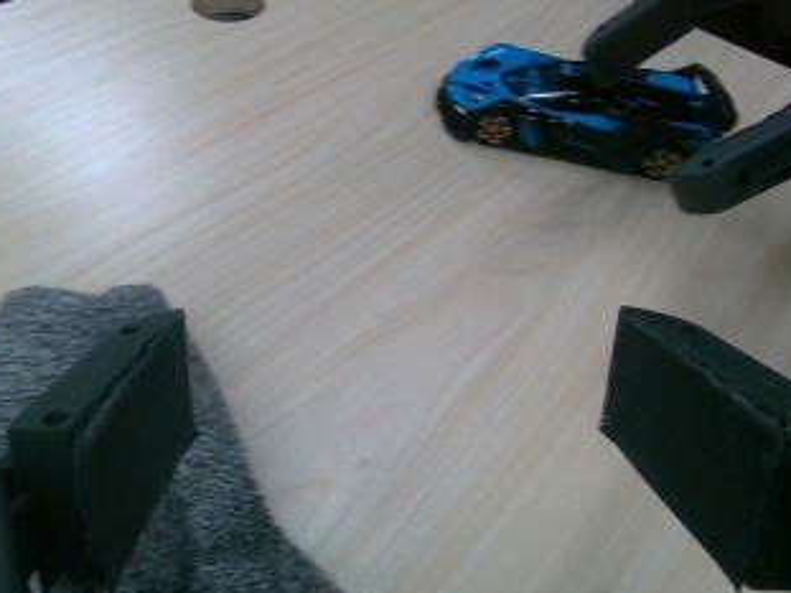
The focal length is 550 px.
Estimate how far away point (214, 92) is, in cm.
31.0
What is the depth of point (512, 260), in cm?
25.2
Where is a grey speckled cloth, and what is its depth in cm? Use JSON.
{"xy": [217, 561], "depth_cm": 14.6}
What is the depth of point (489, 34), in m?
0.375
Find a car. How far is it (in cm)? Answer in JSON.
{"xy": [520, 100], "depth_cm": 28.7}
